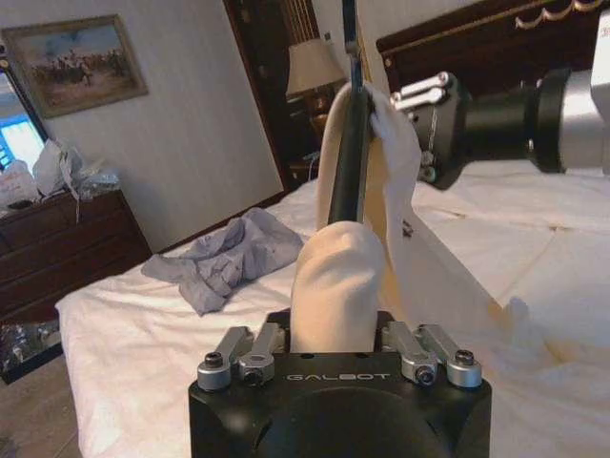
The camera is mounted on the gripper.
Question: Before I pick it up, is the framed painting wider than 0.6 m?
Answer: yes

